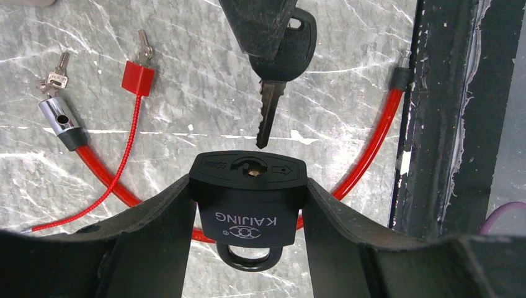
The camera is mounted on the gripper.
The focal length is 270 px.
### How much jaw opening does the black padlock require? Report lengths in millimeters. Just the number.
49

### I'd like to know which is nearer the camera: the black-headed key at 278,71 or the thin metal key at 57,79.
black-headed key

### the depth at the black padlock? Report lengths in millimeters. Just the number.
122

